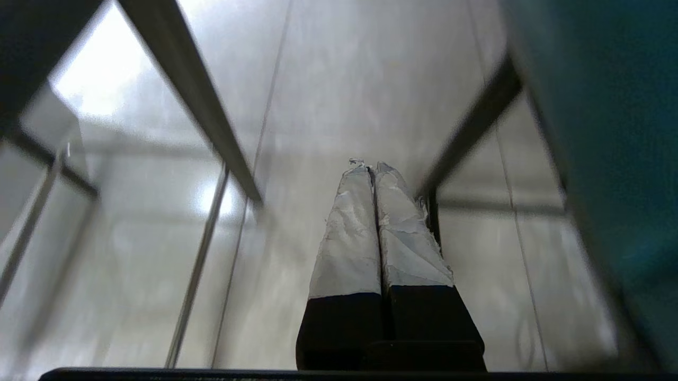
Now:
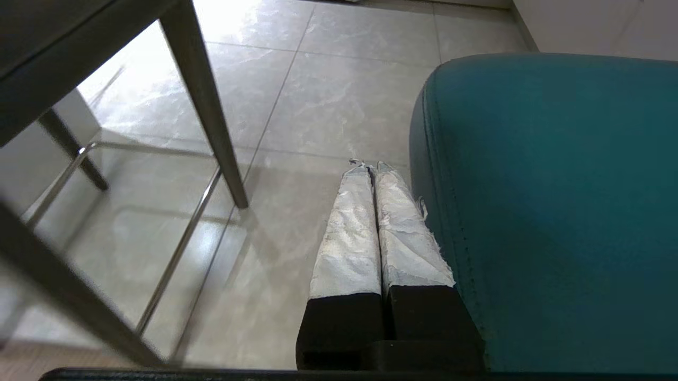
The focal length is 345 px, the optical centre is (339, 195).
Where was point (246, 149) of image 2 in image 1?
[250, 130]
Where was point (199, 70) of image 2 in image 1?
[186, 65]
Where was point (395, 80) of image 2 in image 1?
[414, 23]
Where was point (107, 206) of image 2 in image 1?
[101, 216]
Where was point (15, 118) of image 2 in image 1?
out of view
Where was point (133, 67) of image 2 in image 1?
[101, 33]
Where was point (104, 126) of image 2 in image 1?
[79, 114]
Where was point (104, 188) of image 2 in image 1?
[93, 195]
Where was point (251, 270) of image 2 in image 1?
[277, 281]
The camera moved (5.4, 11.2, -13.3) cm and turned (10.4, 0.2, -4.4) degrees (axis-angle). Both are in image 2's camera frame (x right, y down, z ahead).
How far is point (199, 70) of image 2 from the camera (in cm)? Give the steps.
Same point in image 1: (186, 65)
Lens distortion: small
Corrected for the turn = (186, 65) rotated by (-10.4, -0.2, 4.4) degrees = (200, 122)
Parallax in y = 122 - 70 = 52 px
Pixels from centre = 122 - 195 = -73 px
Depth = (focal length * move down - pixels from centre * move ahead) / parallax = (345 * 11.2 - (-73) * (-13.3)) / 52 = (3864 - 970.9) / 52 = 2893.1 / 52 = 55.6 cm
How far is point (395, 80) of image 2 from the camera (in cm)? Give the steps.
Same point in image 1: (414, 23)
Lens distortion: small
Corrected for the turn = (414, 23) rotated by (-10.4, -0.2, 4.4) degrees = (418, 101)
Parallax in x = 418 - 395 = 23 px
Pixels from centre = 418 - 339 = 79 px
Depth = (focal length * move right - pixels from centre * move ahead) / parallax = (345 * 5.4 - 79 * (-13.3)) / 23 = (1863 - (-1050.7)) / 23 = 2913.7 / 23 = 126.7 cm
